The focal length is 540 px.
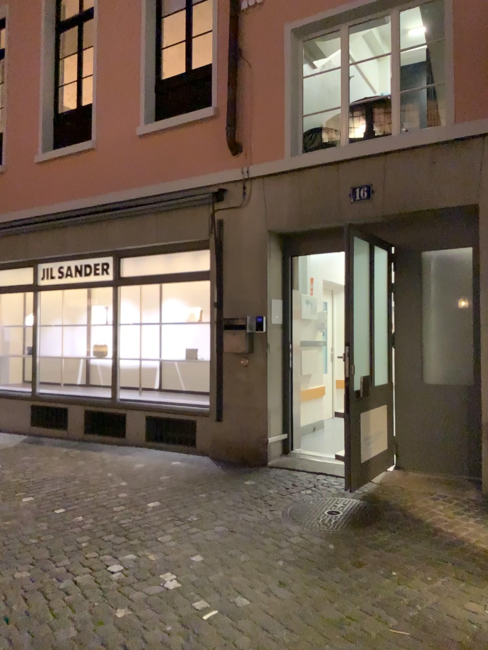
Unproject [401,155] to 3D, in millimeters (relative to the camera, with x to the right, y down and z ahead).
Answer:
(1423, -1464, 4871)

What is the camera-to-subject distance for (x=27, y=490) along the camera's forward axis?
471 cm

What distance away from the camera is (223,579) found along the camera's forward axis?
3.00 metres

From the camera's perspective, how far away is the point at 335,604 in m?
2.69

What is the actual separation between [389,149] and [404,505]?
306 centimetres

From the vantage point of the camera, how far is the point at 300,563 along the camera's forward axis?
316cm

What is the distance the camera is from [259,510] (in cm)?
409

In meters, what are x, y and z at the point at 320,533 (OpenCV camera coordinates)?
(0.51, 1.44, 3.62)

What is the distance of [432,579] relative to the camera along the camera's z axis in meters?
2.93

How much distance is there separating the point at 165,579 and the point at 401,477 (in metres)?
2.69

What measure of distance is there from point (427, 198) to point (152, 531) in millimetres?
3474

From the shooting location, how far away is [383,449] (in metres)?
4.84

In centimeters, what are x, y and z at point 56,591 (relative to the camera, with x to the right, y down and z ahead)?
(-99, 146, 289)

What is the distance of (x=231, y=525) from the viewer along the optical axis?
3.78 metres

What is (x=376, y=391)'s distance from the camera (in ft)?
15.0
